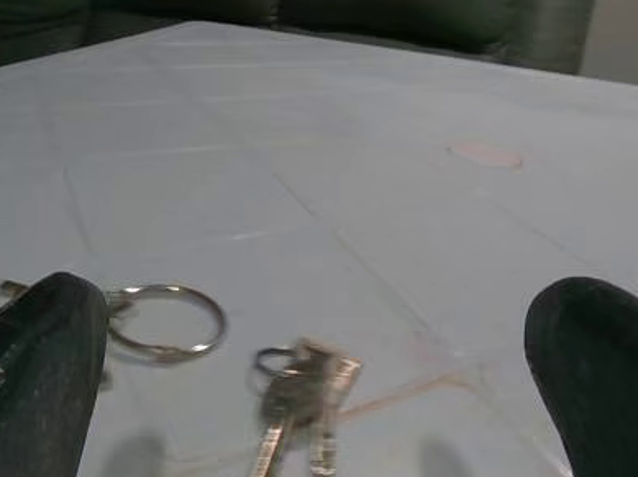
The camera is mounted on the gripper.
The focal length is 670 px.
the spot at column 497, row 249 compared to the spot at column 259, row 348, nearer ... the spot at column 259, row 348
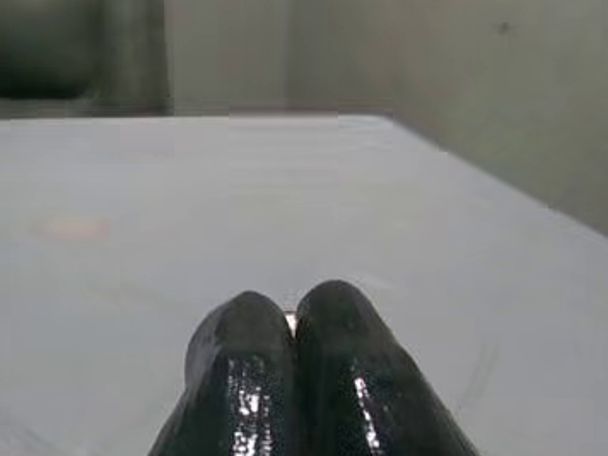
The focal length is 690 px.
the spot at column 270, row 429 compared to the spot at column 542, row 340, nearer ... the spot at column 270, row 429
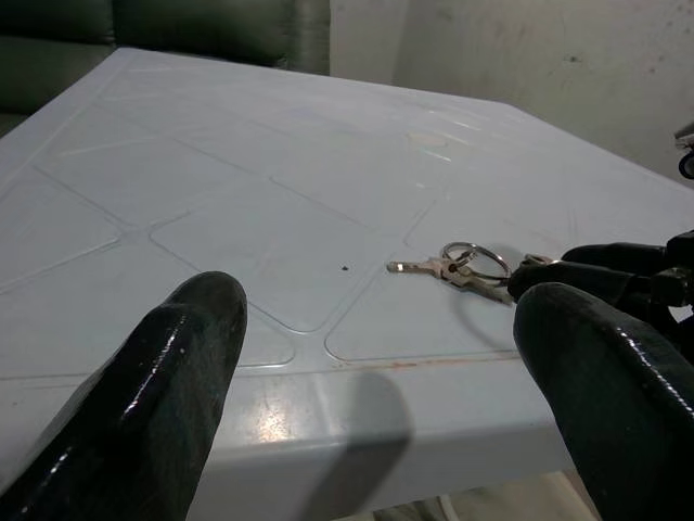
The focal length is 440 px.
the spot at column 398, row 401 compared to the spot at column 322, row 232, nearer ... the spot at column 398, row 401
